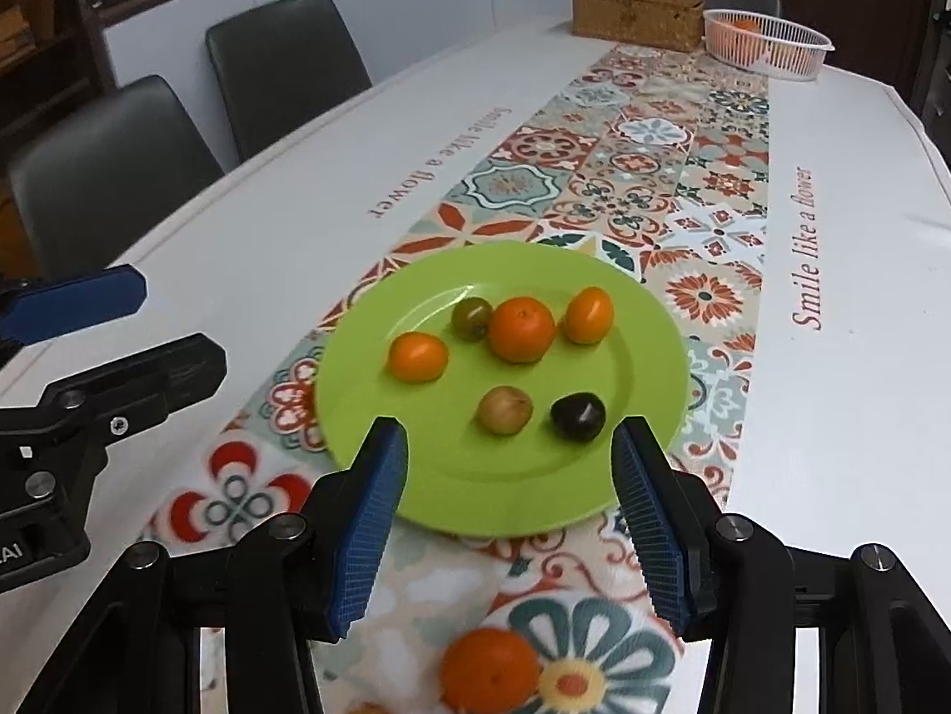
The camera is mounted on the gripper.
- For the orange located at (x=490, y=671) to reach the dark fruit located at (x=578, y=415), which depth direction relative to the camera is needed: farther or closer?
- farther
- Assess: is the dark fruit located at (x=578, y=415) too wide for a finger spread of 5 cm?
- no
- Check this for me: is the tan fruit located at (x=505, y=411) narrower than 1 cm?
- no
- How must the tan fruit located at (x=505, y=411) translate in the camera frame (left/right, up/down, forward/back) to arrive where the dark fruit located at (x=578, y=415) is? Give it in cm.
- right by 3.8 cm / down by 0.1 cm / back by 0.6 cm
